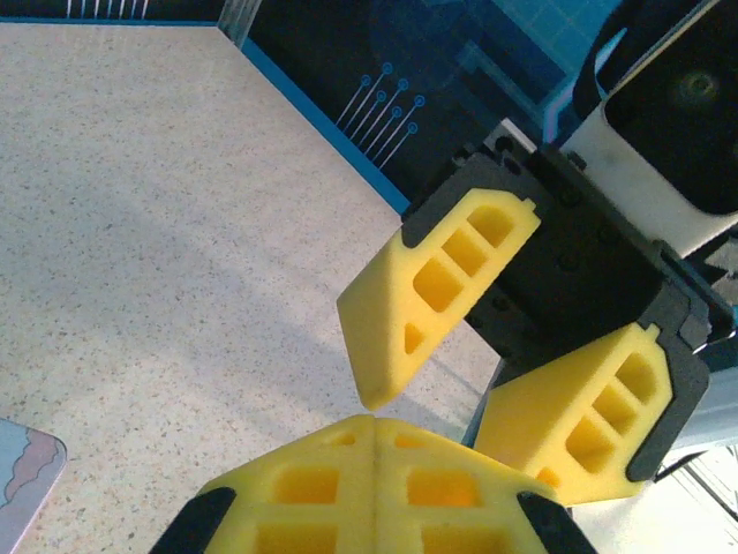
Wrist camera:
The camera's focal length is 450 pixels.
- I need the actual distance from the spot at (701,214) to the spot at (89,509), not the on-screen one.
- 377 mm.
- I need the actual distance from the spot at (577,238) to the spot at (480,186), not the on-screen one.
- 38 mm.
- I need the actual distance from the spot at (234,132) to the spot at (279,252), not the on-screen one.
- 203 mm.
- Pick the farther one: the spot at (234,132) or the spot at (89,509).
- The spot at (234,132).
